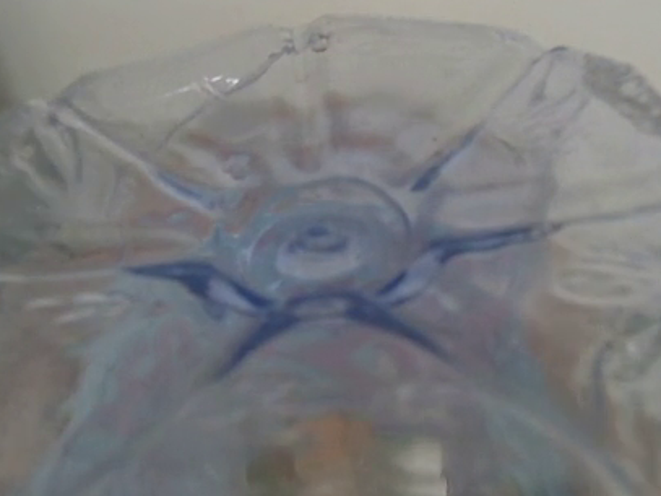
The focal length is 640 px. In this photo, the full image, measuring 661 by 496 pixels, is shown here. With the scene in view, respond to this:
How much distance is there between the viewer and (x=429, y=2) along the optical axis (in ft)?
1.545

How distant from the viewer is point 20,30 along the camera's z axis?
512mm

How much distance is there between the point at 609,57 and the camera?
48.3 cm

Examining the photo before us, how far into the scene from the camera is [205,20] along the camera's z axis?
19.50 inches

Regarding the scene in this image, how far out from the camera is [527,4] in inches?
18.27

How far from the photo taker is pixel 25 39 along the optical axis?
518 millimetres
